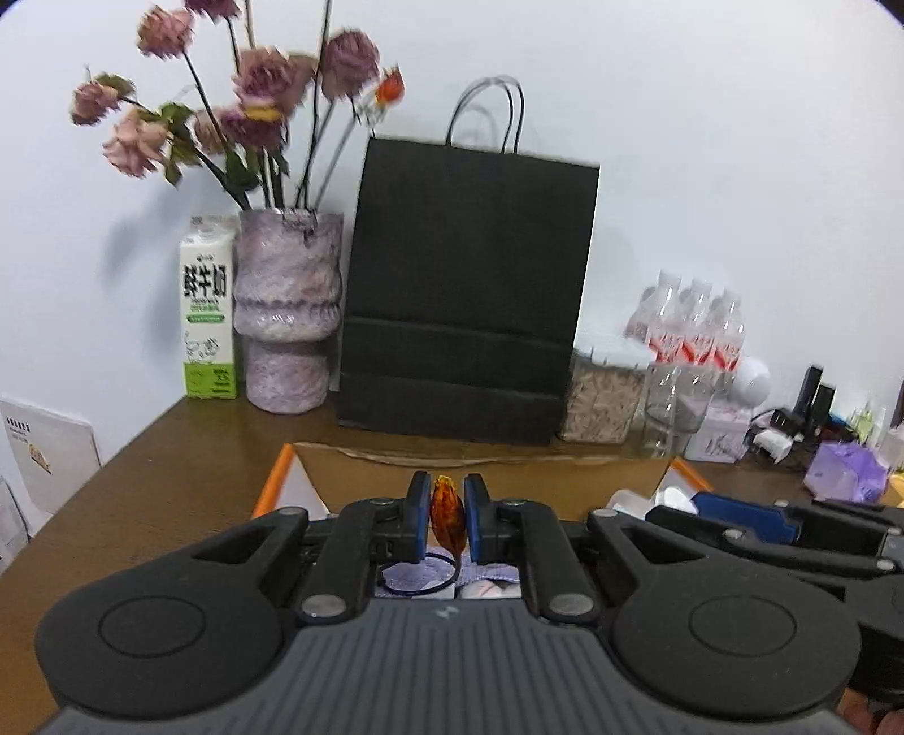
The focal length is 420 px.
<question>Find the true width of the black paper bag. Answer in mm. Tell me briefly.</question>
<answer>About 251 mm.</answer>
<question>Between the black paper bag located at (x=469, y=294) and the brown desk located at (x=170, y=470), how far is it? Answer in mm. Tell me briefly.</question>
<answer>Roughly 357 mm.</answer>
<question>I'd like the distance from the camera to the brown desk. Answer in mm. Tell me briefly.</question>
<answer>339 mm.</answer>
<question>Report the depth value at the milk carton. Answer in mm. Answer in a sentence.</question>
<answer>The camera is 455 mm from the milk carton.</answer>
<question>What depth does the camera see the black paper bag at? Answer in mm. Answer in a sentence.</question>
<answer>The camera is 440 mm from the black paper bag.</answer>
